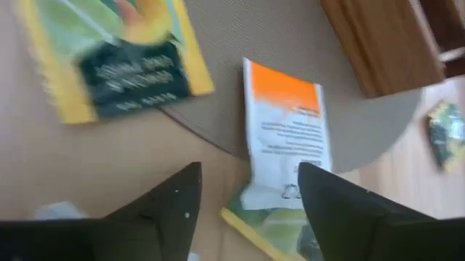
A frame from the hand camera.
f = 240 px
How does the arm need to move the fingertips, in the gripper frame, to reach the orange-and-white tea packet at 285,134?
right 0.020 metres, then up 0.008 metres, then forward 0.028 metres
